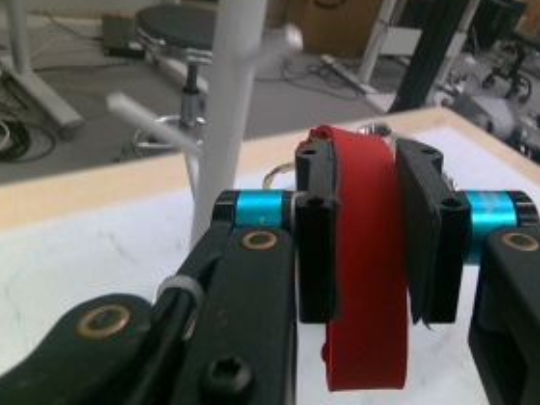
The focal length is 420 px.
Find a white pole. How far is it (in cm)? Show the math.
Position in the image: (226, 134)
Edge pixels: (211, 89), (249, 96)
Size in the image = √((249 - 211)² + (96 - 89)²) = 39 px
Actual size ≈ 1.8 cm
Distance from the camera = focal length · actual size / size in the image = 420 · 1.8 / 39 = 19.4 cm
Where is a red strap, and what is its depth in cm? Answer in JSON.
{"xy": [365, 334], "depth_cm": 9.7}
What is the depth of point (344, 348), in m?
0.096
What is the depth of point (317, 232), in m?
0.082
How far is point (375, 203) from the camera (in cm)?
10.1
